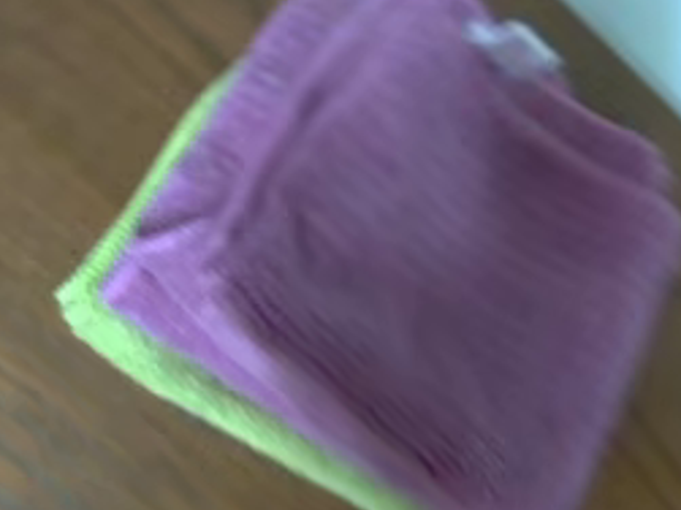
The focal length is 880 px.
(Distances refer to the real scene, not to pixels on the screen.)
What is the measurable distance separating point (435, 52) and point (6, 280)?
16.4 centimetres

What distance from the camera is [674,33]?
406mm

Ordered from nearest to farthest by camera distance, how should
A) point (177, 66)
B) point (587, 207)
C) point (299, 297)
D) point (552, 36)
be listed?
point (299, 297)
point (587, 207)
point (177, 66)
point (552, 36)

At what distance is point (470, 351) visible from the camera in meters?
0.27

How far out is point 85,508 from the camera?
30.8 centimetres

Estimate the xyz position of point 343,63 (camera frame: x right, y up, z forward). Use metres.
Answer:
(0.002, 0.060, 0.282)

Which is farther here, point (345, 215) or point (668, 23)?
point (668, 23)

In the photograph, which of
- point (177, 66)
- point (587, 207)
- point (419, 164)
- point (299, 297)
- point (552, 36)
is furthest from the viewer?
point (552, 36)

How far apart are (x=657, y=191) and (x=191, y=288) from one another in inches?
6.73

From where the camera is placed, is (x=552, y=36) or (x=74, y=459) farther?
(x=552, y=36)

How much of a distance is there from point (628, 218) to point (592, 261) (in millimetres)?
23

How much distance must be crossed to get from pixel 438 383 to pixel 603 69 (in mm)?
211

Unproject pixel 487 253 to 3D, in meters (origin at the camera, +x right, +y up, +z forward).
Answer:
(0.049, 0.000, 0.286)

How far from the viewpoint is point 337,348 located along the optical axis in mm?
258

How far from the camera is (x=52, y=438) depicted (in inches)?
12.20

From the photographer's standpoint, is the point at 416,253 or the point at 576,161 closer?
the point at 416,253

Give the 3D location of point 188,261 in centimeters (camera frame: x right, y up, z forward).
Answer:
(-4.2, -0.2, 26.0)

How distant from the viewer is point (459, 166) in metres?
0.29

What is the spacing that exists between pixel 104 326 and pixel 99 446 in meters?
0.05

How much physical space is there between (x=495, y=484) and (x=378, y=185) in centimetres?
9.9

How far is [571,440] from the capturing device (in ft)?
0.92

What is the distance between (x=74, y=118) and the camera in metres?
0.33

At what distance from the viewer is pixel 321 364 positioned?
0.838 feet
